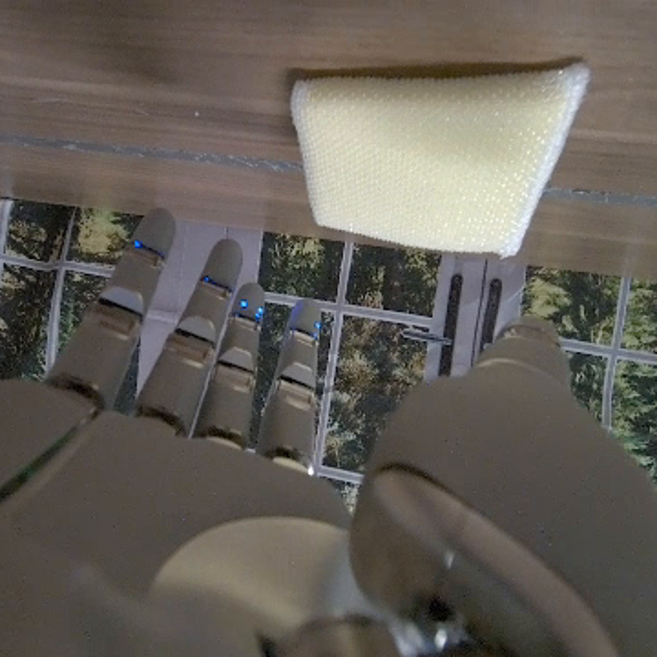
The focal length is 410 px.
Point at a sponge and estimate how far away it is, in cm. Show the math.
Position in the image: (380, 148)
Edge pixels: (305, 173), (556, 159)
Apparent span = sqrt((556 - 305)**2 + (173 - 159)**2) = 251 px
Actual span ~ 9.8 cm
Distance = focal length * actual span / apparent span = 410 * 9.8 / 251 = 16.0 cm
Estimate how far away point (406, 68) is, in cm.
15.0
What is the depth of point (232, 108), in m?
0.204
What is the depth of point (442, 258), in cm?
50.4
